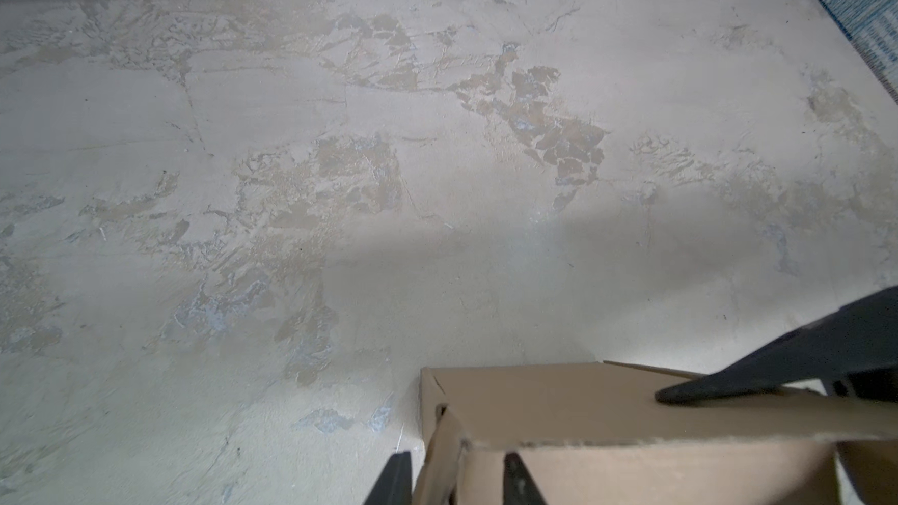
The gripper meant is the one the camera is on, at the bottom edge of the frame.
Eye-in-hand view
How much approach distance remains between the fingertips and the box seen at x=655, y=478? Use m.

approx. 0.014 metres

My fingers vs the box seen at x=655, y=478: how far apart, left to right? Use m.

0.070 metres right

